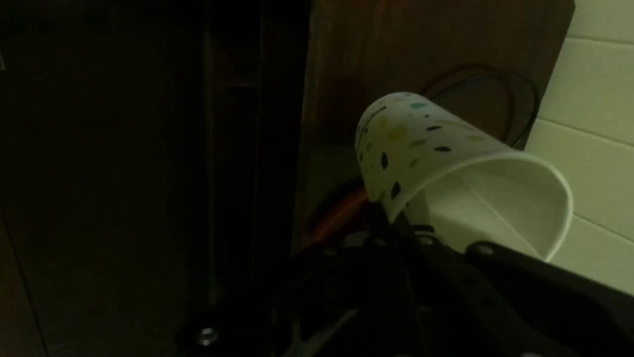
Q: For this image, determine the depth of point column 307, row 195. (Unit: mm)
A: 276 millimetres
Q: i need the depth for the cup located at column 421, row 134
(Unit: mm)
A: 166 millimetres
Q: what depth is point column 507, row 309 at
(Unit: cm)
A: 8.6 centimetres
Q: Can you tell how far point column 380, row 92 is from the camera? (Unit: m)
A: 0.267 metres
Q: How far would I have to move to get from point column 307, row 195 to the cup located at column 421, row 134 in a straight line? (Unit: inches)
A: 5.0 inches
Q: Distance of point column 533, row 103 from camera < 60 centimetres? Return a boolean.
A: true
